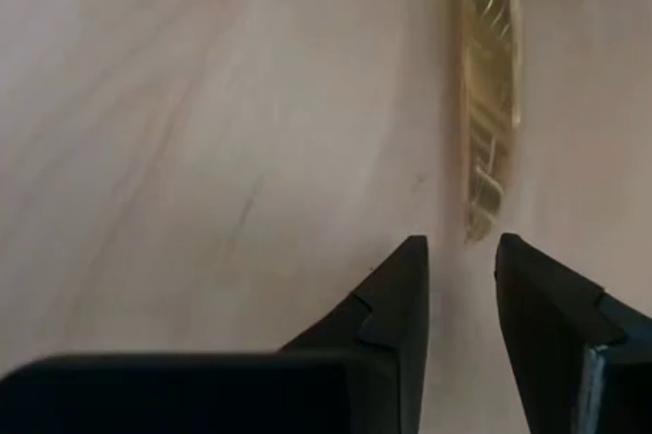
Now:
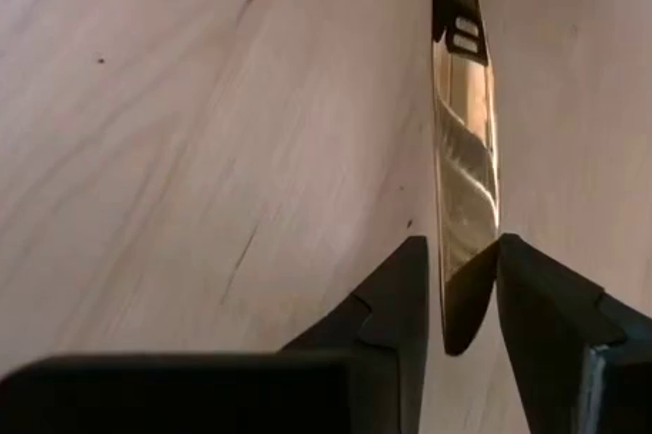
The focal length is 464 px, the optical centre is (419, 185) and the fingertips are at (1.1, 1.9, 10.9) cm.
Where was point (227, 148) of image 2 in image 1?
[224, 109]
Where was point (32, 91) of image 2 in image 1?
[16, 50]
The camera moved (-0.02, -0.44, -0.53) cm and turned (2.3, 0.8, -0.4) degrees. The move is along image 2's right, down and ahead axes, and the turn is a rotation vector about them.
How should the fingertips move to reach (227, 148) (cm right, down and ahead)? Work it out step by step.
Match in image 1: (224, 109)
Lens distortion: small
With the camera's turn undone = (224, 109) rotated by (-2.3, -0.8, 0.4) degrees = (218, 126)
Parallax in y = 126 - 148 = -22 px
Pixels from centre = 126 - 185 = -59 px
Depth = (focal length * move down - pixels from centre * move ahead) / parallax = (464 * (-0.44) - (-59) * (-0.53)) / (-22) = (-204.16 - 31.27) / (-22) = -235.43 / (-22) = 10.7 cm
Right of the camera = (x - centre x) * depth / focal length = (227 - 419) * 10.7 / 464 = -4.4 cm
Down from the camera = (y - centre y) * depth / focal length = (148 - 185) * 10.7 / 464 = -0.9 cm
From the fingertips = (right, down, depth) - fingertips = (-4.4, -0.9, 10.7) - (1.1, 1.9, 10.9) = (-5.5, -2.8, -0.2) cm
If I closed now, would that point be between the fingertips? no
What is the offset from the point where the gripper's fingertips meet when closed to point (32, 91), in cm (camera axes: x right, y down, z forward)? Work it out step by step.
Match in image 1: (16, 50)
Lens distortion: small
With the camera's turn undone = (16, 50) rotated by (-2.3, -0.8, 0.4) degrees = (10, 66)
Parallax in y = 66 - 91 = -25 px
Pixels from centre = 66 - 185 = -119 px
Depth = (focal length * move down - pixels from centre * move ahead) / parallax = (464 * (-0.44) - (-119) * (-0.53)) / (-25) = (-204.16 - 63.07) / (-25) = -267.23 / (-25) = 10.7 cm
Right of the camera: about -9.1 cm
Down from the camera: about -2.2 cm
From the fingertips = (right, down, depth) - fingertips = (-9.1, -2.2, 10.7) - (1.1, 1.9, 10.9) = (-10.2, -4.1, -0.2) cm
If I closed now, would that point be between the fingertips? no
